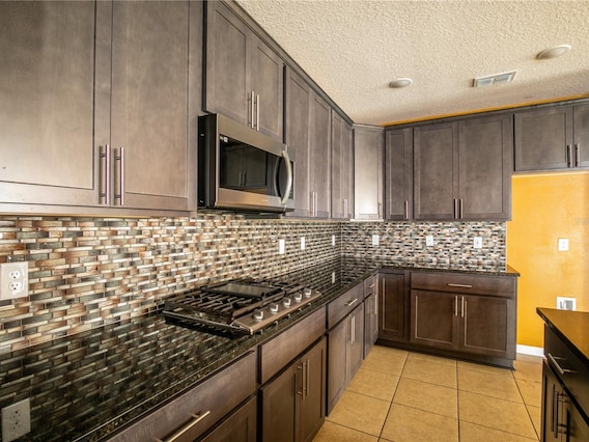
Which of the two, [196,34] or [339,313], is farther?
[339,313]

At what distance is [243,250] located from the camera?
230 cm

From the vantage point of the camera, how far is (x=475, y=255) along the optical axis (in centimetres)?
363

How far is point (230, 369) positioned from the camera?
119cm

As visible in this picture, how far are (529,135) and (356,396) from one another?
290cm

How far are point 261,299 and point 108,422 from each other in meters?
0.96

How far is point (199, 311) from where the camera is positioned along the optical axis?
1472 mm

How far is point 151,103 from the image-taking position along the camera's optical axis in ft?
3.89

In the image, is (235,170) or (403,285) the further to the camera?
(403,285)

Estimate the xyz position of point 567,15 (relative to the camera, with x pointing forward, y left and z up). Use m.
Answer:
(1.85, -1.50, 1.13)

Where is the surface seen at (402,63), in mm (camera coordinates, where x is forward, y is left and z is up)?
(2364, -776, 1131)

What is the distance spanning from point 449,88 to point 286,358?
8.47 feet

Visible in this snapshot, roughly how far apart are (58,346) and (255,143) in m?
1.24

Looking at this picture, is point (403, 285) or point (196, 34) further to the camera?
point (403, 285)

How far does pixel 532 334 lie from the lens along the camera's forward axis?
3533 millimetres

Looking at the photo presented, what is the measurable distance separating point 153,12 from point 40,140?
0.68 meters

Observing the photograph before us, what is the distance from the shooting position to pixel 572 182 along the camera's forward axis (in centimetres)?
333

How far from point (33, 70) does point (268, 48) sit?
1420 mm

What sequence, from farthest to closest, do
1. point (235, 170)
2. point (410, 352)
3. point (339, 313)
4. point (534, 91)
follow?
point (410, 352) > point (534, 91) > point (339, 313) > point (235, 170)

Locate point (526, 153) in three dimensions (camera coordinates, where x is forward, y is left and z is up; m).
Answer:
(3.21, -2.23, 0.65)

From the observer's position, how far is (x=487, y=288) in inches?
127

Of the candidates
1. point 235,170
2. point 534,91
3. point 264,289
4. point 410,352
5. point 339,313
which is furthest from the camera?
point 410,352

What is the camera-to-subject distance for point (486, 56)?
228cm
